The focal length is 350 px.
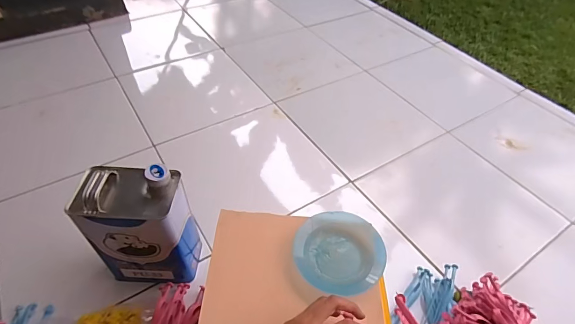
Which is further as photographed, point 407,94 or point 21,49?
point 407,94

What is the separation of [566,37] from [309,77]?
166.9 cm

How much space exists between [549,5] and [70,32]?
8.519 ft

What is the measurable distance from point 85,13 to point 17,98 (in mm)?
424

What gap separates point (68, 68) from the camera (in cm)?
130.3

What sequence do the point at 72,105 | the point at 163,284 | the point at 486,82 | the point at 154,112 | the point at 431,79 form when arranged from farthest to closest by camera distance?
the point at 154,112
the point at 431,79
the point at 486,82
the point at 72,105
the point at 163,284

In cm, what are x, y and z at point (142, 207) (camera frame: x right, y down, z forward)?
(-23.9, 7.6, 57.9)

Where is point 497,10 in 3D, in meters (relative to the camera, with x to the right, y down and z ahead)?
(1.255, -0.905, 2.059)

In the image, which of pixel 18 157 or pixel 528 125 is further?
pixel 528 125

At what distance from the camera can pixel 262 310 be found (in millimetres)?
481

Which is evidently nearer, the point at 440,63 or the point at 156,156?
the point at 156,156

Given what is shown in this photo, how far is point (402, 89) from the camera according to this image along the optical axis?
1512mm

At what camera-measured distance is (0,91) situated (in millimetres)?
1122

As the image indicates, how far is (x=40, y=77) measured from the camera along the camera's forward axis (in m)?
1.227

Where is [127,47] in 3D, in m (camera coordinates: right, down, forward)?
(-0.709, -0.503, 1.562)

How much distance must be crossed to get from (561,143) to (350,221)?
3.295 ft

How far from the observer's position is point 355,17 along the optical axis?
1522 millimetres

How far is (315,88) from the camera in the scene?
1184mm

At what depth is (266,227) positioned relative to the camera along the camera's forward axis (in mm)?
543

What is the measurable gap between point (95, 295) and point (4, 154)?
0.550 m

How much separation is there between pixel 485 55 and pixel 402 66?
618mm

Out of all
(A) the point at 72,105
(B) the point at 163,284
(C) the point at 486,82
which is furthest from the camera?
(C) the point at 486,82

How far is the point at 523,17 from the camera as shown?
2.018 metres
